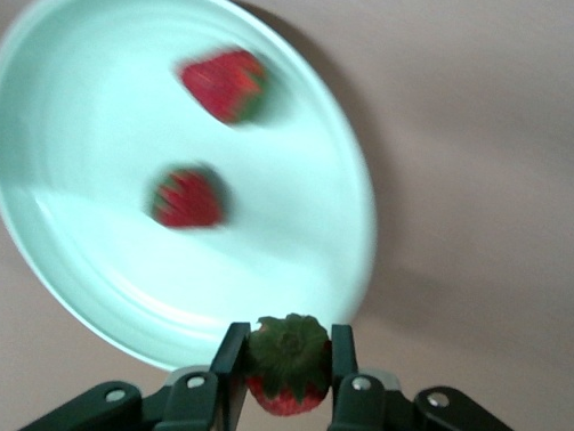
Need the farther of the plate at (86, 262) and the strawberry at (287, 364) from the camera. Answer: The plate
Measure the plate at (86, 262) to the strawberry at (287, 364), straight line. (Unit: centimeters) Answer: Approx. 16.6 centimeters
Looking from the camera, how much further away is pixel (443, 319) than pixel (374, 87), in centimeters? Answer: Approx. 3.3 centimeters
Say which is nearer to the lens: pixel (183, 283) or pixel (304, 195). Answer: Pixel (304, 195)
